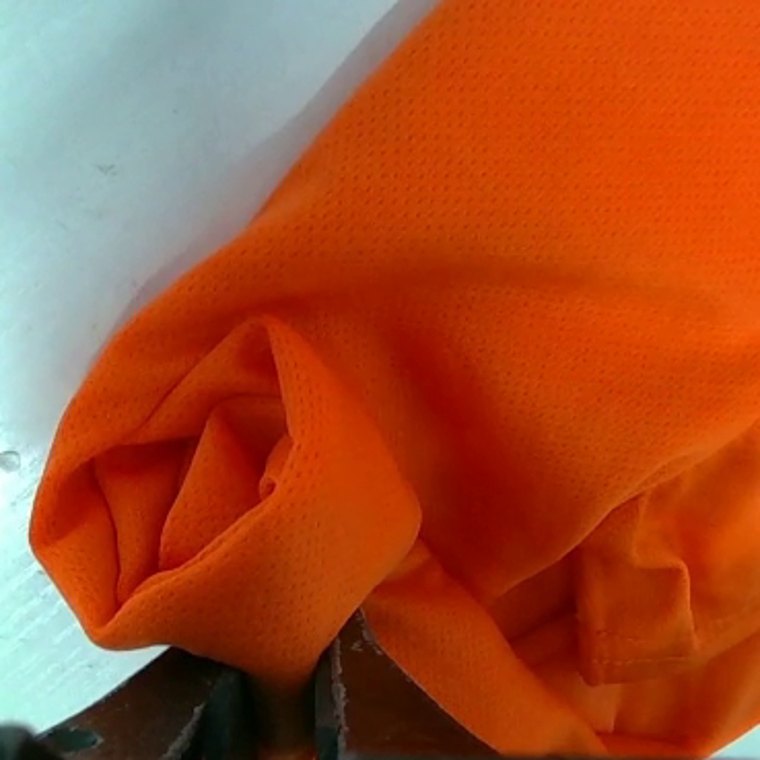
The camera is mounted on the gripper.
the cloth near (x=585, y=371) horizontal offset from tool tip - right by 51 mm
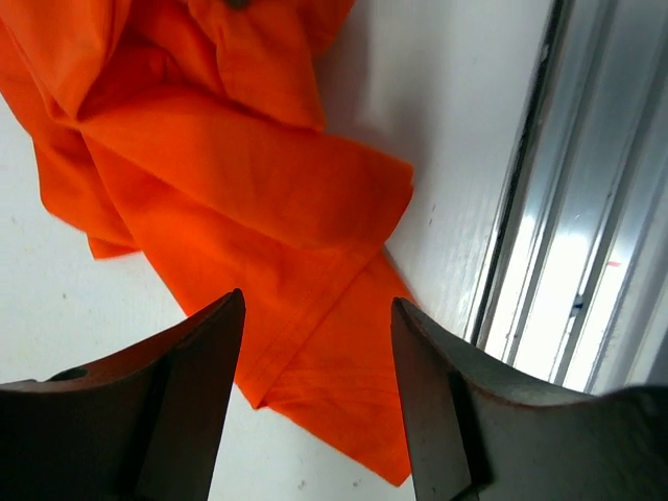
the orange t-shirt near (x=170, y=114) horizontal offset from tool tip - left by 75 mm
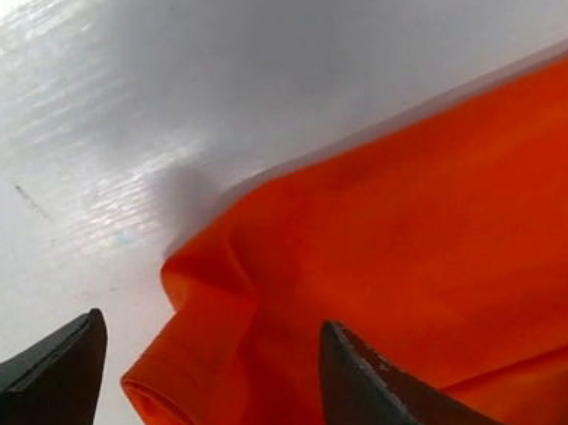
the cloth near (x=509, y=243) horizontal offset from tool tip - right by 102 mm
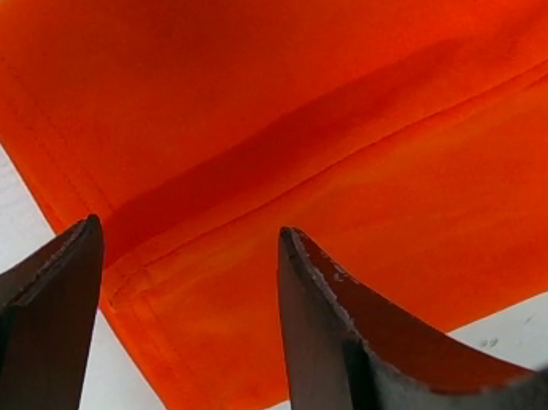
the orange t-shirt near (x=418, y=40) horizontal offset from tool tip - right by 77 mm
